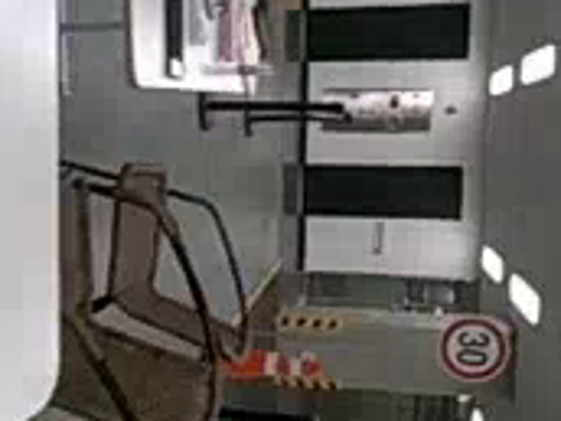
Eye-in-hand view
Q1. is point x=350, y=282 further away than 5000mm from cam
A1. yes

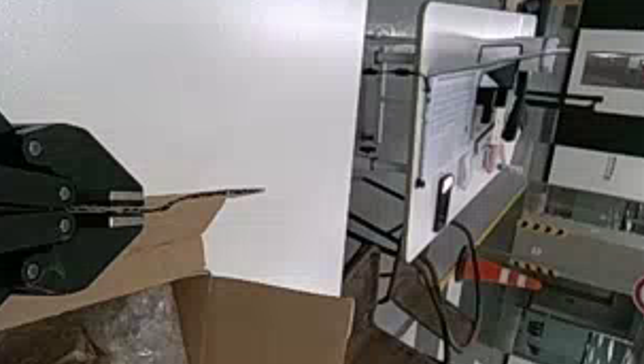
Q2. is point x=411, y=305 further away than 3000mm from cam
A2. no

